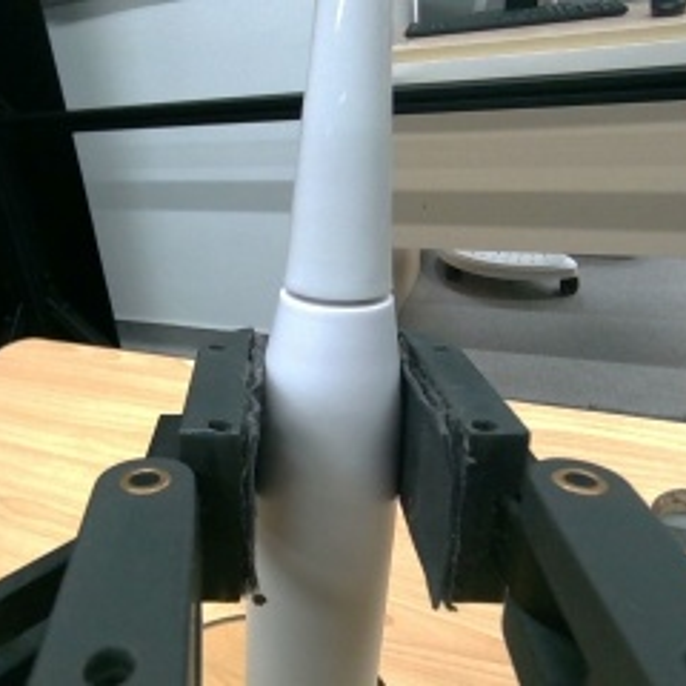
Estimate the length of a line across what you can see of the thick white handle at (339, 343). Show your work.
Real size ~ 1.9 cm
Opposite edges: (270, 340), (396, 347)
Size in the image = sqrt((396 - 270)**2 + (347 - 340)**2) = 126 px
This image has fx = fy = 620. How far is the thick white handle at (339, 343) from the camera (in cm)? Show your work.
Depth = focal length * real size / size in the image = 620 * 1.9 / 126 = 9.3 cm
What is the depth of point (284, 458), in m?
0.094
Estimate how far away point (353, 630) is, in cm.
10.7
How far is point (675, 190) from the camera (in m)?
1.092
